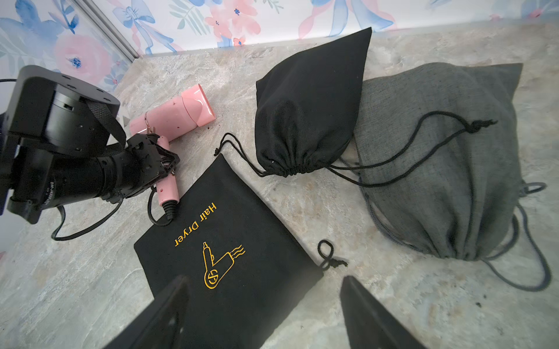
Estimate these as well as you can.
TCP correction for the stuffed grey pouch at (438, 156) (inches; positive means right and up):
[8, 0]
end effector to the pink hair dryer at (178, 114) axial (inches):
13
gripper advance to level with the stuffed black drawstring pouch at (308, 112) (inches):
8
sideways move to the stuffed black drawstring pouch at (308, 112) (inches; count right as positive):
2
left or right from the gripper to the pink hair dryer at (178, 114):
left
gripper approach distance the stuffed grey pouch at (438, 156) (inches):
6
